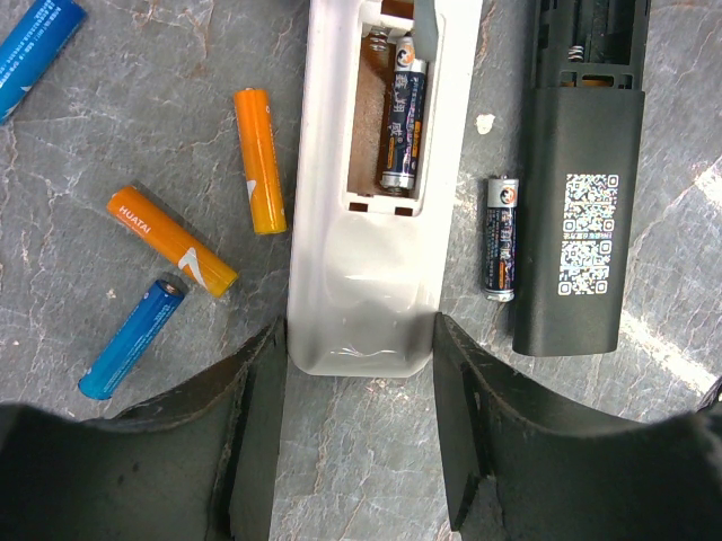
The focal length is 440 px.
Physically, the slim orange round-tipped cylinder at (252, 100) is about 4.3 cm in length.
